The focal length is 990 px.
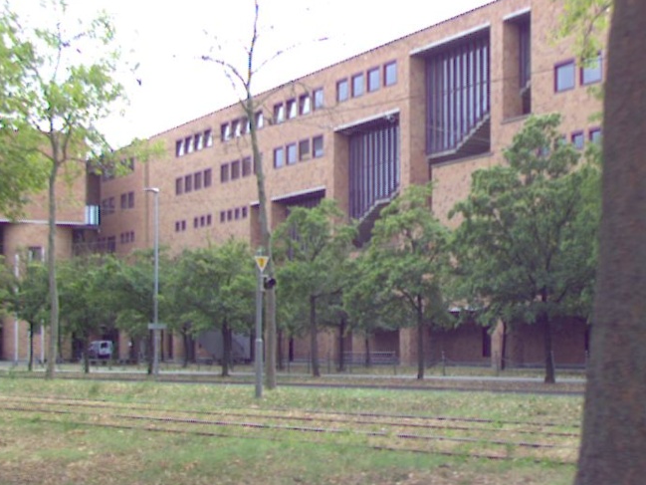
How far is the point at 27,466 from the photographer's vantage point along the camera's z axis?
10.9 meters

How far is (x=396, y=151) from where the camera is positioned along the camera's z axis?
70.4m

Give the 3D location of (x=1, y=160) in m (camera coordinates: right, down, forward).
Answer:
(-11.23, -2.71, 36.13)

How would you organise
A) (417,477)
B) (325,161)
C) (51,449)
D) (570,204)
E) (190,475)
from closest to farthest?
(417,477) < (190,475) < (51,449) < (570,204) < (325,161)

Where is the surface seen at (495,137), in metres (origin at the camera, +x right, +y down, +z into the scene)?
(9.81, -5.73, 56.36)

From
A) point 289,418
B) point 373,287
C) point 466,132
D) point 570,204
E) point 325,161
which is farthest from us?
point 325,161

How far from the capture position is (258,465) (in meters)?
9.96

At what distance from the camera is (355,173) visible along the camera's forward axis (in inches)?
2744

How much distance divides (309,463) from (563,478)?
8.77ft

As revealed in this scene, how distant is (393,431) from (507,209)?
18135 mm

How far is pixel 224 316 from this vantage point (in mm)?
43579

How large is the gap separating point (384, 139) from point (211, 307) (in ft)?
103

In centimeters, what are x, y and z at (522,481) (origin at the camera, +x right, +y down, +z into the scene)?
(174, 201, 840)

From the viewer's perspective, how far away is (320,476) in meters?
9.17

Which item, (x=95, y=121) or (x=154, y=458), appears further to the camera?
(x=95, y=121)

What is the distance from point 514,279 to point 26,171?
22467mm

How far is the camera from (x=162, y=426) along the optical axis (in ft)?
56.7

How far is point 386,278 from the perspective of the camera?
36400mm

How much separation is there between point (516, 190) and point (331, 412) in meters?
16.8

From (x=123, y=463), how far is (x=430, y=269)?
92.8 feet

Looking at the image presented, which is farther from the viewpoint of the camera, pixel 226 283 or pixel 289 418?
pixel 226 283

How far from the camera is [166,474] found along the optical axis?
32.6 feet

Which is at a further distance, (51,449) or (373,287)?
(373,287)
